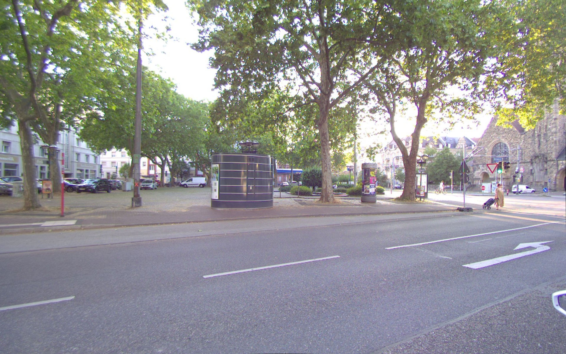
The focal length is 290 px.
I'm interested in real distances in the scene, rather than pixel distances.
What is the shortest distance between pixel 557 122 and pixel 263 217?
250 feet

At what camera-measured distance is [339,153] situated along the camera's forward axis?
5970 cm

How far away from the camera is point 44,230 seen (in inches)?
362

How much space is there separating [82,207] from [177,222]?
605 centimetres

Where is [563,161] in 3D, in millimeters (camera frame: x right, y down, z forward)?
(55596, -3349, 57907)

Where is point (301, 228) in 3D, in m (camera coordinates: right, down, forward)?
(0.56, 1.64, 10.11)

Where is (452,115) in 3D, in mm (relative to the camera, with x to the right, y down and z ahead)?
(16199, -5923, 28094)

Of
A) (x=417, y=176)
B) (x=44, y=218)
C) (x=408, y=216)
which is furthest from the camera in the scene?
(x=417, y=176)

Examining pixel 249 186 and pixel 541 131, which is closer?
pixel 249 186

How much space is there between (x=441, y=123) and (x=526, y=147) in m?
55.1

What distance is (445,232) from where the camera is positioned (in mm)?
8896

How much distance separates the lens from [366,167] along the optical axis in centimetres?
2133

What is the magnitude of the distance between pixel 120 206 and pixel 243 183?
617 cm

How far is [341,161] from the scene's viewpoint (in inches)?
2398

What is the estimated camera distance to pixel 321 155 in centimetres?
1983

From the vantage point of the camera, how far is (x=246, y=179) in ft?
47.8

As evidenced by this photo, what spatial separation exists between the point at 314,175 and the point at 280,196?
17.6m

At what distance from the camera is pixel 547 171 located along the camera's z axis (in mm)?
61010

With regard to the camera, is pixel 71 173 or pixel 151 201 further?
pixel 71 173

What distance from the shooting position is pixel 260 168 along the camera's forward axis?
15.1 metres

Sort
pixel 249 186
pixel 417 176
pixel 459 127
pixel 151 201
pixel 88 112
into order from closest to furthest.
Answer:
pixel 249 186, pixel 151 201, pixel 459 127, pixel 417 176, pixel 88 112

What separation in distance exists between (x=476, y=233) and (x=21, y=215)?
15.9 meters

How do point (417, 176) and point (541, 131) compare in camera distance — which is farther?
point (541, 131)
